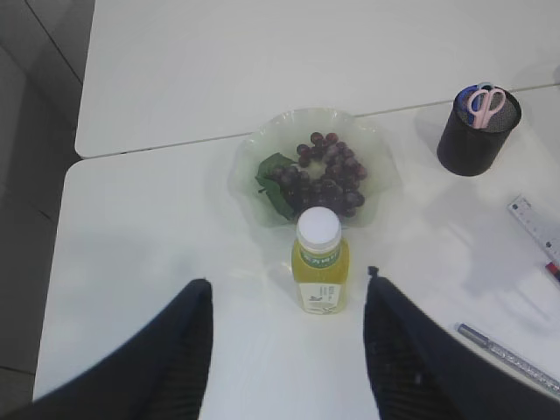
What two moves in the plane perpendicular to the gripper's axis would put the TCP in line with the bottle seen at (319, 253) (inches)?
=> Right by 1.3in, down by 4.6in
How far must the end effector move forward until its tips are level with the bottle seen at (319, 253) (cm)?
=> ~24.9cm
